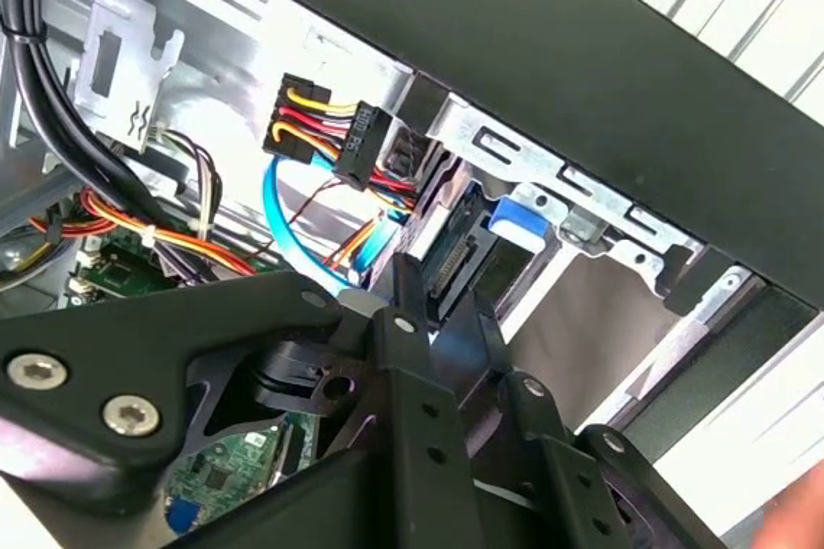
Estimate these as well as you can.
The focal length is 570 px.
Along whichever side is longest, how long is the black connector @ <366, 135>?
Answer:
About 19 mm.
